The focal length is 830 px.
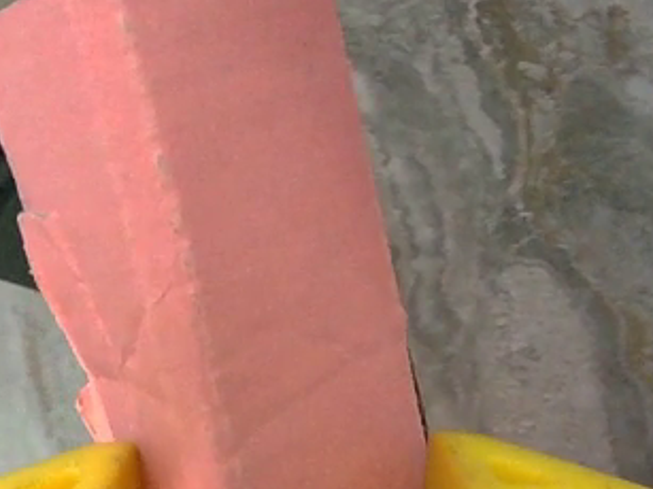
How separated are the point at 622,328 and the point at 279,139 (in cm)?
31.6

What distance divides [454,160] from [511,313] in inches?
3.30

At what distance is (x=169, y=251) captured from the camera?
7.6cm

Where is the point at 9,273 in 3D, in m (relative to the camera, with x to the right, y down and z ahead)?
(-0.105, 0.009, 0.270)

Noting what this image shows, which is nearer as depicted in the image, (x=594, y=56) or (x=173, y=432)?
(x=173, y=432)

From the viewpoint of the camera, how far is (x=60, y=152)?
0.083 metres

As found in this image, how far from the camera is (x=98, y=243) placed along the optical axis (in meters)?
0.083

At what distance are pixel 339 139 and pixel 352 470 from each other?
0.035 m

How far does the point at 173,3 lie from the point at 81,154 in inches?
0.72

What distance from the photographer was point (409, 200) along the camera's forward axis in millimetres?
429

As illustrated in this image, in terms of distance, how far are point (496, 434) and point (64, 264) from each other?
315mm

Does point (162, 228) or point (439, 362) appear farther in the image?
point (439, 362)

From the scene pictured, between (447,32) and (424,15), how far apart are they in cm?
1.9

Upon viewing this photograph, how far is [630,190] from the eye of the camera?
0.378 metres

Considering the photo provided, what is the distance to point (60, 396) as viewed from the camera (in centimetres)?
50.4

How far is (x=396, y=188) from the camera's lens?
43.5 cm

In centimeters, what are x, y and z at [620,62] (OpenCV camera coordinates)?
(13.9, -8.7, 39.6)

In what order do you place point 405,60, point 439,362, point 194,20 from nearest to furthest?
1. point 194,20
2. point 439,362
3. point 405,60

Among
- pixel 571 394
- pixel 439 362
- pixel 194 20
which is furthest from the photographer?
pixel 439 362

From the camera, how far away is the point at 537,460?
0.086m

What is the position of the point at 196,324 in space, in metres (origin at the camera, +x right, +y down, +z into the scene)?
(-0.012, 0.007, 0.077)

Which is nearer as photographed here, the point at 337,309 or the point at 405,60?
the point at 337,309

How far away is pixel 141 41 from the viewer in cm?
7.0
